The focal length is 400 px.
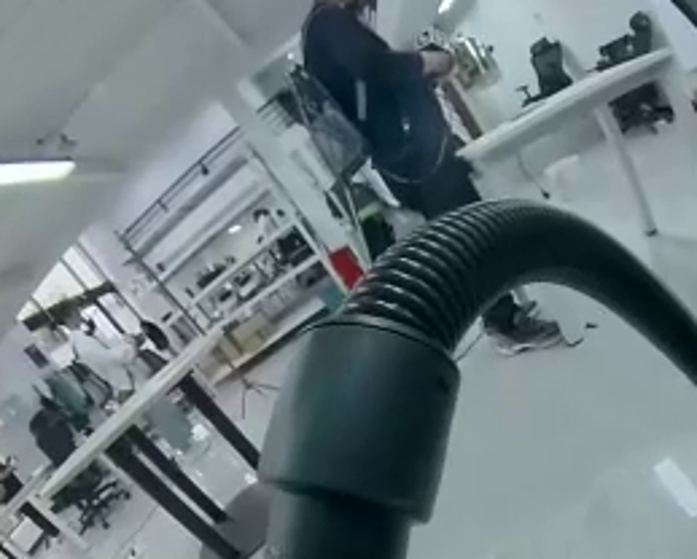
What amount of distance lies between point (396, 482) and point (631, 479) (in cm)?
103.0

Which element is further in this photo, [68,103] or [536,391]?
[68,103]

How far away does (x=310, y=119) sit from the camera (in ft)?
4.746

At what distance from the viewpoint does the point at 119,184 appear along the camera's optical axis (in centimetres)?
465.9

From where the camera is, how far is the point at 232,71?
13.275ft

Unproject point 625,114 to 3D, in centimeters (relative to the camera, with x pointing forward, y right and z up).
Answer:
(377.4, 269.9, 178.2)

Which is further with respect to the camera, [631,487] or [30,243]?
[30,243]

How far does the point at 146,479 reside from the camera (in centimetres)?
124.5

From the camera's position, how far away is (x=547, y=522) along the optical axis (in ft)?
2.646

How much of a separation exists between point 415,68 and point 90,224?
5053mm

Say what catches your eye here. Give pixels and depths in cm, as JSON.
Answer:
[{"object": "hose", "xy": [332, 520], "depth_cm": 8.4}]

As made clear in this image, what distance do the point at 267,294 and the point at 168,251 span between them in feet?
4.228

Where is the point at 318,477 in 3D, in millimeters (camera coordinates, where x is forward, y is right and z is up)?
(87, -7, -46)

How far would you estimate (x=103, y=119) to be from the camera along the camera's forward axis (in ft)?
11.072

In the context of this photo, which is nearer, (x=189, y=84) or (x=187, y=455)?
(x=187, y=455)

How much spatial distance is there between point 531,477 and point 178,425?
2.779 metres

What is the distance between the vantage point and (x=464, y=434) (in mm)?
1310

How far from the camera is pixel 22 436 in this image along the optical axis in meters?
4.304
